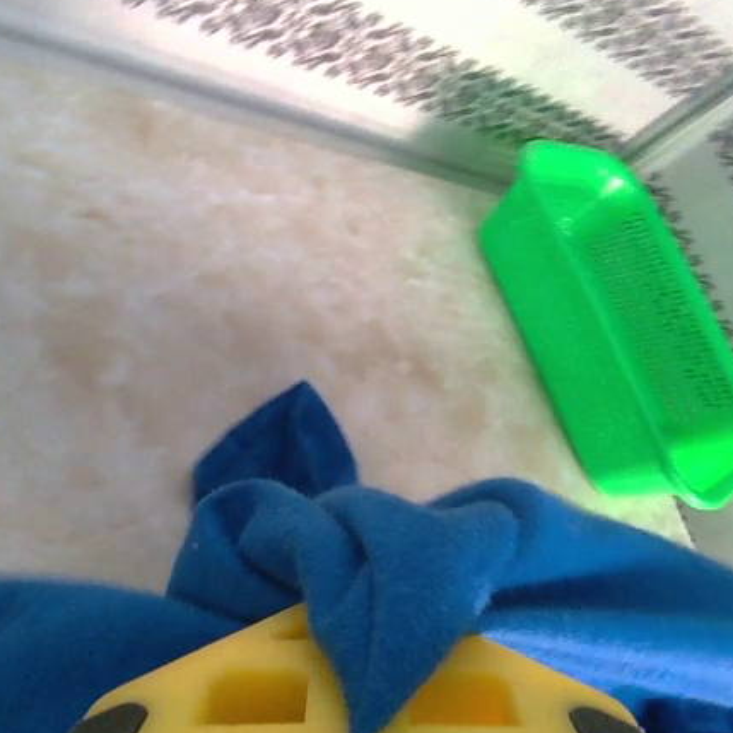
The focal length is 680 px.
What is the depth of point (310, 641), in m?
0.078
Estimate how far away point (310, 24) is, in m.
0.528
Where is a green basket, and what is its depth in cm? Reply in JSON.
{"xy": [691, 431], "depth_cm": 75.0}
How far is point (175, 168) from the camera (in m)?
0.481
